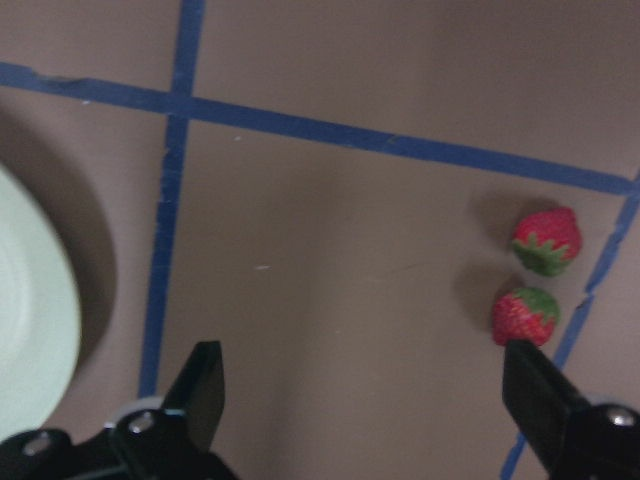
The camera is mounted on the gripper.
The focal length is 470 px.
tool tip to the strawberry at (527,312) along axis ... 3.1 inches
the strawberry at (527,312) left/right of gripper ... right
